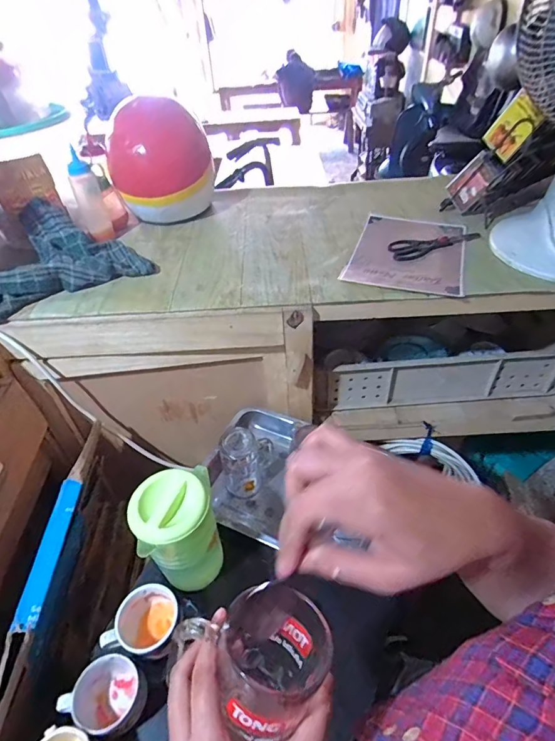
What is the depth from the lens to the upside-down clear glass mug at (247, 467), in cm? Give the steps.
Edge pixels: (243, 427), (243, 499)
Physical span across the line of sight: about 13.5 cm
Span in the image = 499 - 427 = 72 px
Focal length: about 420 px
Depth = focal length * physical span / span in the image = 420 * 13.5 / 72 = 78.8 cm
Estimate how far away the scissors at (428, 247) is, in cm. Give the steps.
Edge pixels: (387, 247), (478, 238)
Physical span across the line of sight: about 18.9 cm
Span in the image = sqrt((478 - 387)^2 + (247 - 238)^2) = 91 px
Depth = focal length * physical span / span in the image = 420 * 18.9 / 91 = 87.2 cm
